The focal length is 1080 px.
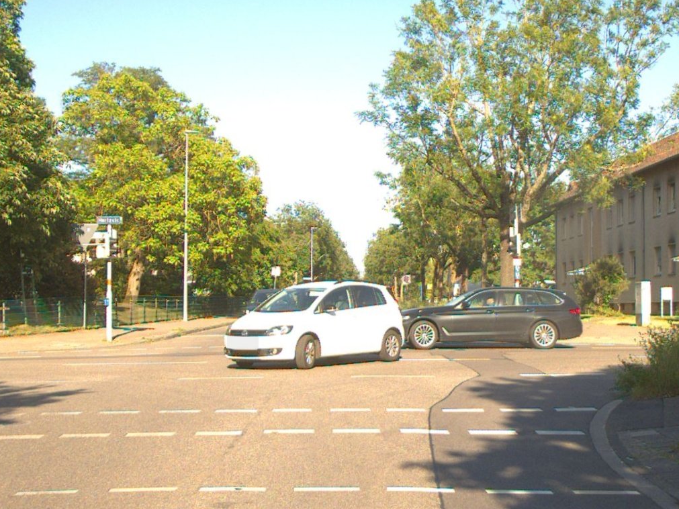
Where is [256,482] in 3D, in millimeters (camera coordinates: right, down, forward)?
(-641, 1676, 8371)

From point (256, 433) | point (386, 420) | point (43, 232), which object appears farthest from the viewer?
point (43, 232)

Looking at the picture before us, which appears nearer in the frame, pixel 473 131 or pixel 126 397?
pixel 126 397

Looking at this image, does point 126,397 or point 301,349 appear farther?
point 301,349

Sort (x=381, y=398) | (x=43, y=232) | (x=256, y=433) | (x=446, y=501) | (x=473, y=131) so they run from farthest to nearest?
1. (x=473, y=131)
2. (x=43, y=232)
3. (x=381, y=398)
4. (x=256, y=433)
5. (x=446, y=501)

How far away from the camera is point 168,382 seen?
17706 mm

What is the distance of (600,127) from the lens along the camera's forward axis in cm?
4028

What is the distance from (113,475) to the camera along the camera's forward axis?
874 centimetres

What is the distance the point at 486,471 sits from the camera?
345 inches

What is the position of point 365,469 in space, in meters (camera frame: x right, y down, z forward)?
(0.22, 1.70, 9.00)

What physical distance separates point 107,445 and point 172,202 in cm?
4182

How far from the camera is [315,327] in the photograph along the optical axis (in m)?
20.3

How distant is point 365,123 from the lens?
3892 centimetres

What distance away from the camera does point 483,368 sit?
64.5 ft

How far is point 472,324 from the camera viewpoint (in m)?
26.2

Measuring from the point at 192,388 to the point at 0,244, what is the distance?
59.5 ft

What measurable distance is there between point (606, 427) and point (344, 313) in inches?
389

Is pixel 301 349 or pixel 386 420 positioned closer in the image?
pixel 386 420

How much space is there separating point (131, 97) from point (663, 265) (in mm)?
27684

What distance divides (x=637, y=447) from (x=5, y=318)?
1154 inches

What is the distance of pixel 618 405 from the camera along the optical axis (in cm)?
1338

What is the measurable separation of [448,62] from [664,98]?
7481 millimetres

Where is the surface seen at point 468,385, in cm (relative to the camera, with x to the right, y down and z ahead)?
(194, 188, 1614)
